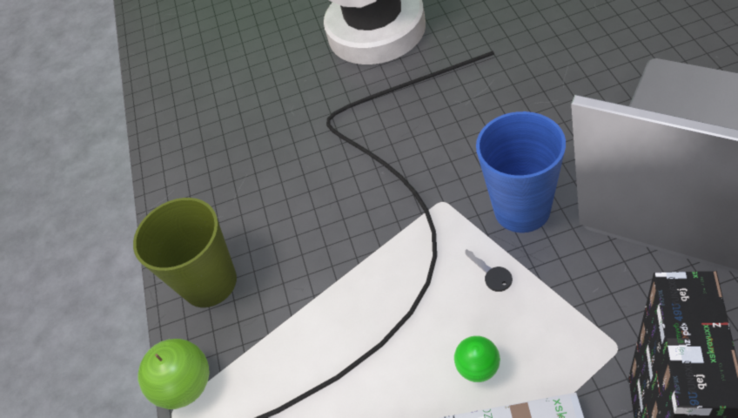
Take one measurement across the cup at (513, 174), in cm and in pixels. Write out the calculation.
True size ≈ 11.4 cm
Edge pixels: (502, 225), (528, 112)
Apparent size = √((528 − 502)² + (225 − 112)²) = 116 px
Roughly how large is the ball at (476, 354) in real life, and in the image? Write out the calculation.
True size ≈ 3.8 cm
Edge pixels: (476, 335), (476, 381)
Apparent size = 381 − 335 = 46 px
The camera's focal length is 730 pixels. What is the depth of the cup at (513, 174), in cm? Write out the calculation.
Distance from the camera = focal length × true size / apparent size = 730 × 11.4 / 116 = 71.7 cm
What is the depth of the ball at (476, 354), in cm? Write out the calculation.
Distance from the camera = focal length × true size / apparent size = 730 × 3.8 / 46 = 60.3 cm
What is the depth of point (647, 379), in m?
0.524
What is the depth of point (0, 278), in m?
1.939
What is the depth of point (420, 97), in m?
0.862
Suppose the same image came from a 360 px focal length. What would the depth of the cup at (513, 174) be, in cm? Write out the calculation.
Distance from the camera = focal length × true size / apparent size = 360 × 11.4 / 116 = 35.4 cm
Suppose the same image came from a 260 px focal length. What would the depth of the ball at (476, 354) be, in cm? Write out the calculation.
Distance from the camera = focal length × true size / apparent size = 260 × 3.8 / 46 = 21.5 cm
